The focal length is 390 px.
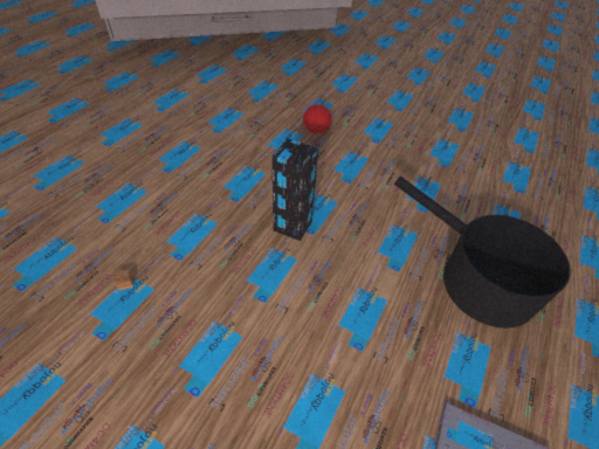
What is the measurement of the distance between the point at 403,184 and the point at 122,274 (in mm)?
586

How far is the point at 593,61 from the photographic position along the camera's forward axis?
1601 mm

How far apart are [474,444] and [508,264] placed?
16.14 inches

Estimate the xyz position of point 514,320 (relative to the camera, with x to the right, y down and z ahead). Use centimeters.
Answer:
(40.6, 18.2, 71.2)

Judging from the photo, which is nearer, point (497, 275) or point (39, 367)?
point (39, 367)

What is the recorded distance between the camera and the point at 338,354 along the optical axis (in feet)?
2.251

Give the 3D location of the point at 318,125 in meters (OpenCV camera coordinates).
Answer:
(0.056, -0.279, 1.108)

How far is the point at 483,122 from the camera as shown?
4.072ft

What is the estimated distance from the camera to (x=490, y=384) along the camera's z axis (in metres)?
0.658

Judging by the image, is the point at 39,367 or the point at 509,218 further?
the point at 509,218

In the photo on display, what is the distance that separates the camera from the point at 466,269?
708mm

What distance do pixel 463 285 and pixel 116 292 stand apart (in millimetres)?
669

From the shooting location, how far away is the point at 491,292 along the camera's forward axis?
67.7 centimetres

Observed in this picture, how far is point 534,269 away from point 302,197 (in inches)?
20.08

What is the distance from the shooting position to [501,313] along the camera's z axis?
27.57 inches

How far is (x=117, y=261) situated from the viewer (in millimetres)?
811
